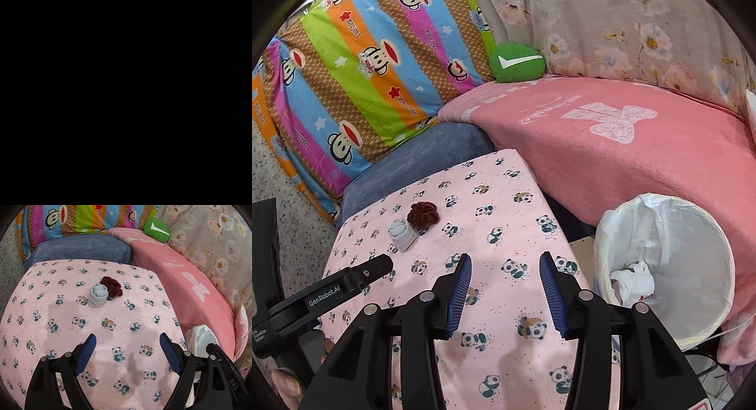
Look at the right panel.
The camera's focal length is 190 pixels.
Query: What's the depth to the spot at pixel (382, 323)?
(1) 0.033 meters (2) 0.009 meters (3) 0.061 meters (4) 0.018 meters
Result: (3) 0.061 meters
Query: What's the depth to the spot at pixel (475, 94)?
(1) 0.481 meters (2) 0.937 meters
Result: (2) 0.937 meters
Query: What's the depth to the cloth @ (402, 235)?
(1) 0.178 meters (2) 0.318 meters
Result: (2) 0.318 meters
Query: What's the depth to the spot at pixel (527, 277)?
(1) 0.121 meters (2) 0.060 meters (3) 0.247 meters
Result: (3) 0.247 meters
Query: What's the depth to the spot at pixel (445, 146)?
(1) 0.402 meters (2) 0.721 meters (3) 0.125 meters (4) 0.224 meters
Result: (2) 0.721 meters
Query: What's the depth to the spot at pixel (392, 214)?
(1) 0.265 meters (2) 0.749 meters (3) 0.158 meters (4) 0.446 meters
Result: (4) 0.446 meters
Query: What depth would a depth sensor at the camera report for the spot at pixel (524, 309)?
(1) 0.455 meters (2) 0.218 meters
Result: (2) 0.218 meters
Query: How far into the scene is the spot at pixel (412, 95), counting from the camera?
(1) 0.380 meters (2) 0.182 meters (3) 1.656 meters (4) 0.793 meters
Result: (4) 0.793 meters
